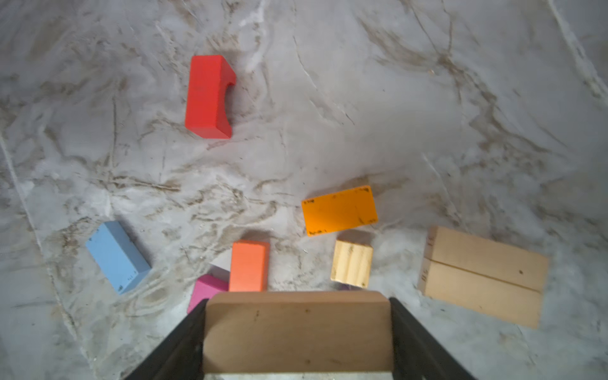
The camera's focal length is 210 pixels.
**What's the range from the camera to pixel (282, 335)?
Options: 4.0 cm | 8.4 cm | 5.8 cm**
8.4 cm

**Estimate how far from the lens pixel (479, 295) is.
Options: 8.2 cm | 15.5 cm | 4.3 cm**
15.5 cm

**What is the distance between pixel (507, 281) and pixel (479, 295), measured point to point?
Options: 9.7 cm | 2.2 cm | 4.6 cm**
2.2 cm

**From the camera's point of view, which is nearer: pixel (507, 281) or pixel (52, 246)?
Options: pixel (507, 281) | pixel (52, 246)**
pixel (507, 281)

**Distance from camera: which is greater, pixel (489, 142) or pixel (546, 267)?
Options: pixel (489, 142) | pixel (546, 267)**
pixel (489, 142)

**What is the depth value of pixel (477, 130)?
Options: 6.2 cm | 17.7 cm | 10.4 cm**
17.7 cm

